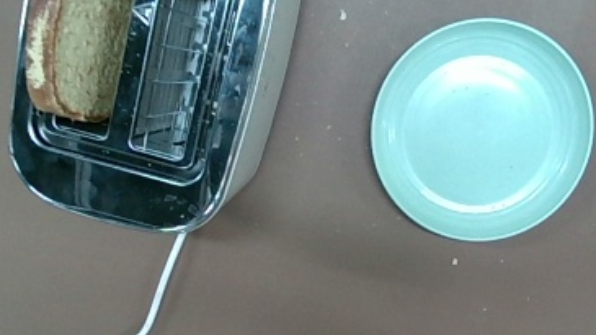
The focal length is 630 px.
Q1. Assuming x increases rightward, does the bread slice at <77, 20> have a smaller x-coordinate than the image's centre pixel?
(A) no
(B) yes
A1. B

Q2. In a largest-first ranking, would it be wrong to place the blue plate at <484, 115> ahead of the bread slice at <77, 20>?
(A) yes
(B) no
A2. B

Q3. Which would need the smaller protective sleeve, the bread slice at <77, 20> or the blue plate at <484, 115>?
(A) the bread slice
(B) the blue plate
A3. A

